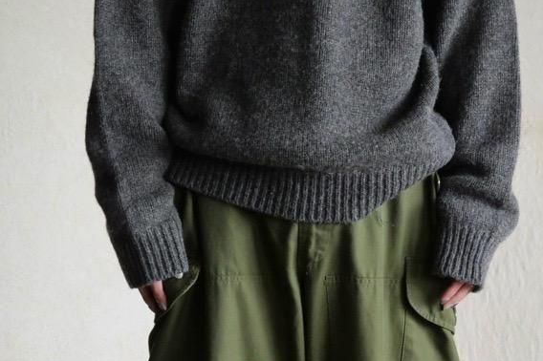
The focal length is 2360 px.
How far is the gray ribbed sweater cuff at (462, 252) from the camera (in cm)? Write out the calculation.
Edges: (434, 221), (501, 243)
Physical span ≈ 10.1 cm
Span in the image = √((501 − 434)² + (243 − 221)²) = 71 px
Depth = focal length × physical span / span in the image = 2360 × 10.1 / 71 = 335.7 cm
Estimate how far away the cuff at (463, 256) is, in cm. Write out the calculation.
Edges: (490, 223), (473, 292)
Physical span ≈ 10.1 cm
Span in the image = √((490 − 473)² + (292 − 223)²) = 71 px
Depth = focal length × physical span / span in the image = 2360 × 10.1 / 71 = 335.7 cm
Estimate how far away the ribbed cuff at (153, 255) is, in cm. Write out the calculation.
Edges: (117, 256), (185, 246)
Physical span ≈ 9.5 cm
Span in the image = √((185 − 117)² + (256 − 246)²) = 69 px
Depth = focal length × physical span / span in the image = 2360 × 9.5 / 69 = 324.9 cm
